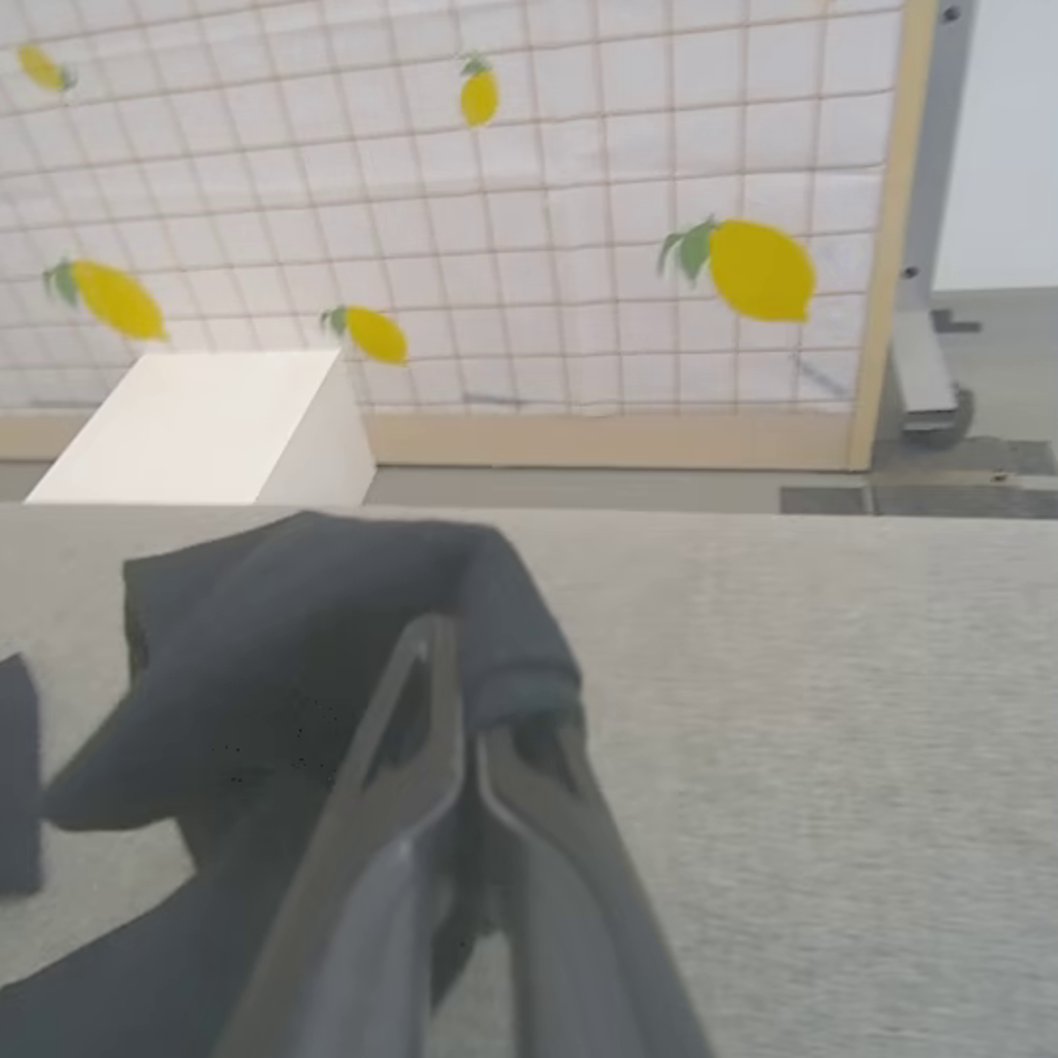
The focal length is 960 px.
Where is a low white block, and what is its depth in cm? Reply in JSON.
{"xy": [226, 428], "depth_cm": 81.2}
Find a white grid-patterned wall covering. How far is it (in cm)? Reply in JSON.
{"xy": [123, 98], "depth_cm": 74.5}
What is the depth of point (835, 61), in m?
0.60
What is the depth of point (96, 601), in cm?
35.0
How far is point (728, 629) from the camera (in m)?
0.28
